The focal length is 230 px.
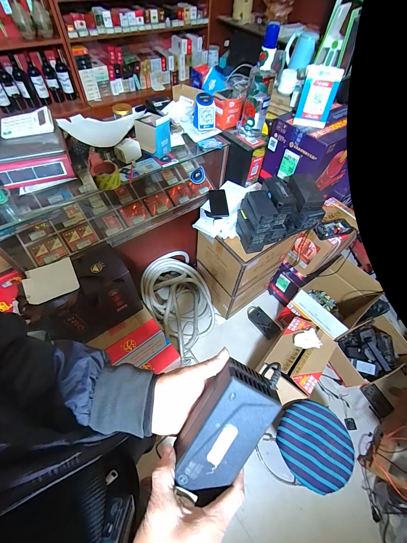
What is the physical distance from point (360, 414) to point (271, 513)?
0.648 m

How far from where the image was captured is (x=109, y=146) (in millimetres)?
885

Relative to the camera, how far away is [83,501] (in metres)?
0.250

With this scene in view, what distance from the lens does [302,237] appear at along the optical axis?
1171mm

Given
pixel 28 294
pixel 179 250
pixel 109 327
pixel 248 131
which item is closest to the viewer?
pixel 28 294

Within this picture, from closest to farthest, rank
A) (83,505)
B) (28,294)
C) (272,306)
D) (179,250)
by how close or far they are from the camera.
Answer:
(83,505), (28,294), (179,250), (272,306)

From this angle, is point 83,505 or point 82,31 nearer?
point 83,505

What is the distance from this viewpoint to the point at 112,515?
28.5cm

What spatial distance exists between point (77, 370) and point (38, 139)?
2.857ft

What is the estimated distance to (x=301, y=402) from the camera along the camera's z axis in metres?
0.985

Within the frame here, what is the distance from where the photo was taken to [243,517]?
3.306 feet

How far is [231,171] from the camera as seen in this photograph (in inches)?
46.09

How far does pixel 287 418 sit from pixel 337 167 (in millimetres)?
1116

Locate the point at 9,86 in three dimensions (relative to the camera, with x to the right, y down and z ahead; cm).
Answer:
(-121.9, -116.5, 145.0)

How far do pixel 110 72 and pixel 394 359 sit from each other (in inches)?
101.12

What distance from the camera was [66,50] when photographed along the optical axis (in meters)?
1.451

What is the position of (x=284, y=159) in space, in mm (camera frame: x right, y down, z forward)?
(358, -494, 1018)

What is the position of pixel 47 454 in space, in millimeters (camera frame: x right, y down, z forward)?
(-151, 176, 222)

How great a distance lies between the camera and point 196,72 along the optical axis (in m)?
1.079

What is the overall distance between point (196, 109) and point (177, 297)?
3.385ft

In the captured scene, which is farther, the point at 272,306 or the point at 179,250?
the point at 272,306

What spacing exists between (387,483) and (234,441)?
1.307 m

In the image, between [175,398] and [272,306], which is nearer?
[175,398]
